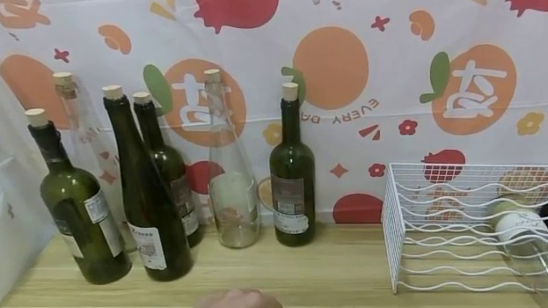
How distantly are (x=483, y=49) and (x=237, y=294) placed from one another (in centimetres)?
50.3

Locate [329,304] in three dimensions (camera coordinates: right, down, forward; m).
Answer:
(0.084, 0.253, 0.603)

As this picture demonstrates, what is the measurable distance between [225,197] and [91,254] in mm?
229

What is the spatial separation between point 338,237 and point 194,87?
37.9 centimetres

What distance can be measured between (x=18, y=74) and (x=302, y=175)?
429 mm

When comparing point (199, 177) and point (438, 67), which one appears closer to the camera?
point (438, 67)

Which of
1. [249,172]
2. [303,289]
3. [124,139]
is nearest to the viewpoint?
[124,139]

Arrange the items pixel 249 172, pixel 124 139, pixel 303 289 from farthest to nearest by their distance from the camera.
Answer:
pixel 249 172 → pixel 303 289 → pixel 124 139

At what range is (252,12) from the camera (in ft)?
1.875

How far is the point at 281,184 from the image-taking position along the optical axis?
26.19 inches

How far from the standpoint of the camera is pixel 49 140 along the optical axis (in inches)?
21.98

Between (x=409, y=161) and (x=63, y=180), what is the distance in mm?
529

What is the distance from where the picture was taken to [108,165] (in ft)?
2.398

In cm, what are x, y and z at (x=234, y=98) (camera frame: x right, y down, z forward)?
(-5.8, -9.0, 64.4)

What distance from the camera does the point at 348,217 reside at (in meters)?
0.780

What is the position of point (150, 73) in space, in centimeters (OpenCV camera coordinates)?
(-17.2, -12.4, 62.5)

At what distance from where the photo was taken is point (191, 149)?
685 mm

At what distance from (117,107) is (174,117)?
0.123 meters

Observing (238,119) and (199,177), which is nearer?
(238,119)

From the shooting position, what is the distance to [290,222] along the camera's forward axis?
696 millimetres

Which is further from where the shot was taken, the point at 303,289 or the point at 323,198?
the point at 323,198

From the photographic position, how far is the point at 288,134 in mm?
642

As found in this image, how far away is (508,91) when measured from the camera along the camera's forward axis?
62.9cm
